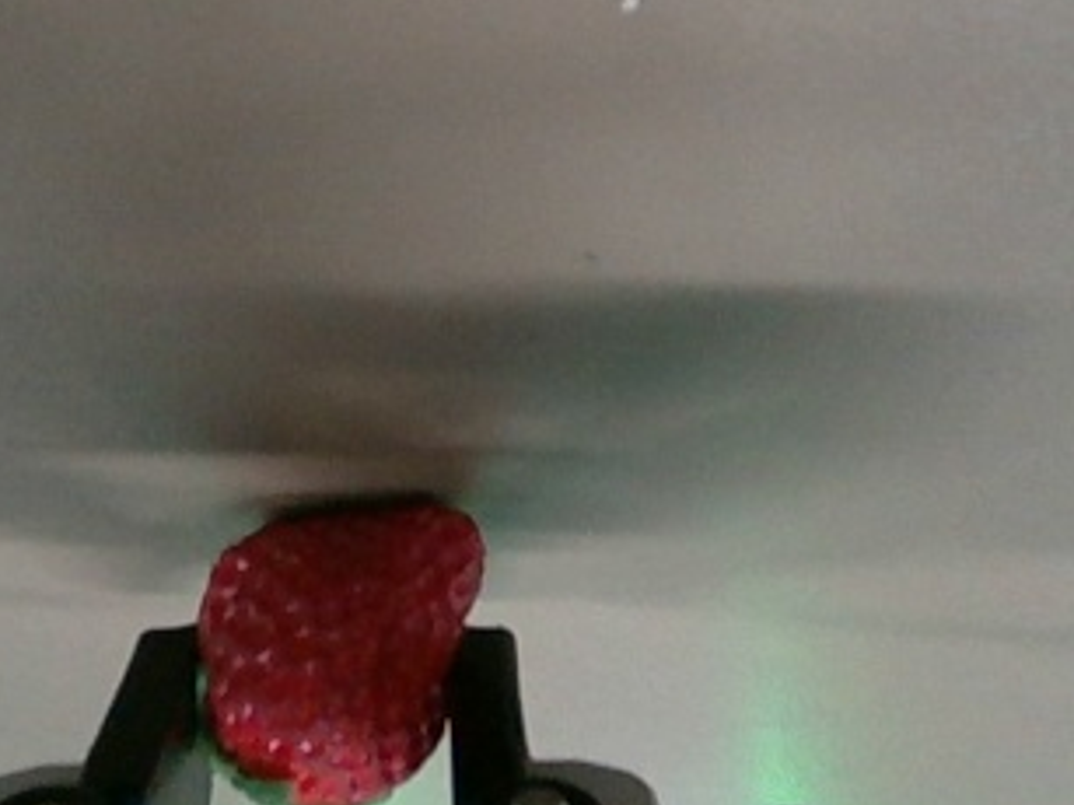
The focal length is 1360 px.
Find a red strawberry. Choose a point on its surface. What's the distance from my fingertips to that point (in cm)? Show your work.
Where the fingertips would meet: at (325, 698), depth: about 16.4 cm
Red strawberry: at (341, 631), depth: about 14.1 cm
Forward = object depth - fingertip depth = 14.1 - 16.4 = -2.3 cm
Right of the fingertips: about 0.3 cm
Down from the fingertips: about -1.5 cm
Distance = sqrt(forward^2 + right^2 + down^2) = sqrt((-2.3)^2 + 0.3^2 + (-1.5)^2) = 2.8 cm
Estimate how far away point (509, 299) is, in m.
0.116
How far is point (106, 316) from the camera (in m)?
0.122
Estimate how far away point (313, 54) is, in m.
0.091
